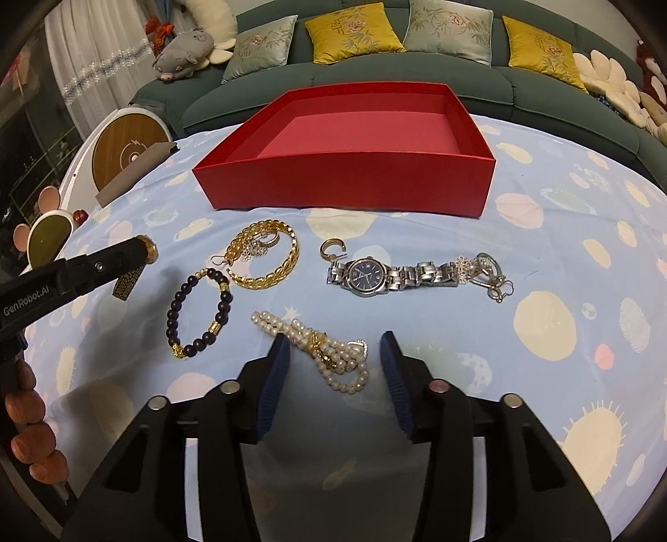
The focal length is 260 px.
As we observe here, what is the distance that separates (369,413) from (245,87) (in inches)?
46.12

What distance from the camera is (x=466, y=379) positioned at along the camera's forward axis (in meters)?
0.107

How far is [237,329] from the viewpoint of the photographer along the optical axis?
14.8cm

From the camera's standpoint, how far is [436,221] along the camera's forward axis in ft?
0.562

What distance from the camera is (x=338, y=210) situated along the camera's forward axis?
196 millimetres

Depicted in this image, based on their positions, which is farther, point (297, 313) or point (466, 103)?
point (466, 103)

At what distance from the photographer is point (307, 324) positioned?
14.2cm

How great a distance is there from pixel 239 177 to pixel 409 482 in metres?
0.231

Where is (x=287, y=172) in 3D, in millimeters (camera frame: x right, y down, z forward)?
(-34, -73, 178)

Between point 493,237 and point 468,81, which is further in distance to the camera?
point 468,81

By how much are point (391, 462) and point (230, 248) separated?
0.178 metres

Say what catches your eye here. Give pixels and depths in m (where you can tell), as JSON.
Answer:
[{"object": "open red box", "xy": [345, 175], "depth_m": 0.170}, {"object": "gold chain bracelet", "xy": [267, 259]}, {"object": "dark bead bracelet", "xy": [200, 308]}, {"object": "blue spotted cloth", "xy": [562, 259]}, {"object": "silver watch", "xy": [396, 273], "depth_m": 0.150}, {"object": "small gold ring", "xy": [331, 249]}]

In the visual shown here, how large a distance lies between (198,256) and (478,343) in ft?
0.700

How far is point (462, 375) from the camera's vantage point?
0.356 ft

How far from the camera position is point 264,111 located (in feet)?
0.906

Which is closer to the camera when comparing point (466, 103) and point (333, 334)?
point (333, 334)

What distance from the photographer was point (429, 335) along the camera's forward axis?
0.126 m

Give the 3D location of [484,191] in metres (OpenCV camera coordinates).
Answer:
(0.103, -0.054, 0.148)
